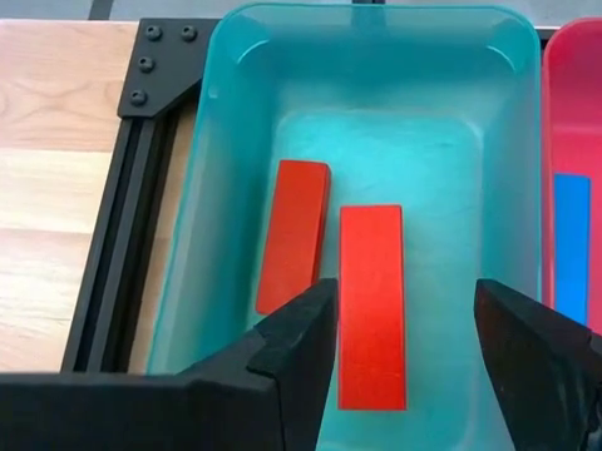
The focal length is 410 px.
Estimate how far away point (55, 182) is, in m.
0.23
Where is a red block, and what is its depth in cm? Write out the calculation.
Pixel: (371, 242)
Opposite edges: (372, 206), (372, 409)
Size in the image = 409 - 206 = 203 px
Real size ~ 8.8 cm
Depth = focal length * real size / size in the image = 410 * 8.8 / 203 = 17.8 cm
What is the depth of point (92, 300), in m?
0.20
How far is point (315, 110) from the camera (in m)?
0.22
